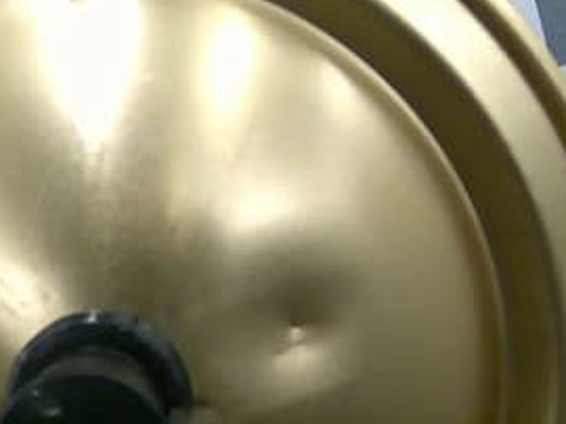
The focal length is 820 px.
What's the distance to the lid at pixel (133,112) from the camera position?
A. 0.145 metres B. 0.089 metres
A
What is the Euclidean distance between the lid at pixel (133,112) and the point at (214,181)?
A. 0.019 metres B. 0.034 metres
A
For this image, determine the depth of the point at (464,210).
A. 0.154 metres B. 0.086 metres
A
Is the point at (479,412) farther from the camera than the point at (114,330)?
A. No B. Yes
B
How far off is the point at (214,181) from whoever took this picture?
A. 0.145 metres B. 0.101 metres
A
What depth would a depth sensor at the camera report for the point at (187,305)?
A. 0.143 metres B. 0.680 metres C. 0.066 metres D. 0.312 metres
A
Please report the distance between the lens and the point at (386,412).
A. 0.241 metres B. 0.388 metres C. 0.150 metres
C
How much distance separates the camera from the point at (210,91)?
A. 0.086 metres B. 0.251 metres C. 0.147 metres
C
